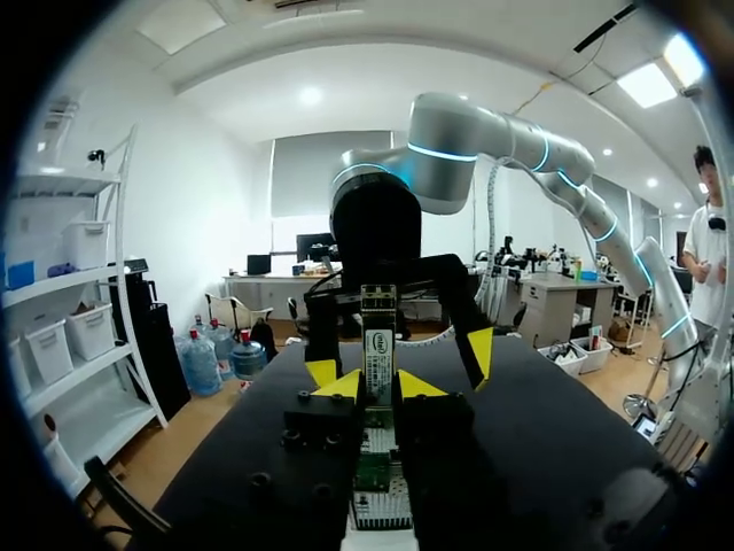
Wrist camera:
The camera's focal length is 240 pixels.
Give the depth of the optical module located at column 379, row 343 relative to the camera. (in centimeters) Estimated at 9.9 cm.
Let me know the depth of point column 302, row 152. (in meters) Estimated at 2.794 m.
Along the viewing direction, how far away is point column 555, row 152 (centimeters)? Looks like 30.7 cm.
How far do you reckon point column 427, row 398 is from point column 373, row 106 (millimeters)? 2788 mm or so.
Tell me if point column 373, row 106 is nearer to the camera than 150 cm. No
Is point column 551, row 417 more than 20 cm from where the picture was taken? Yes
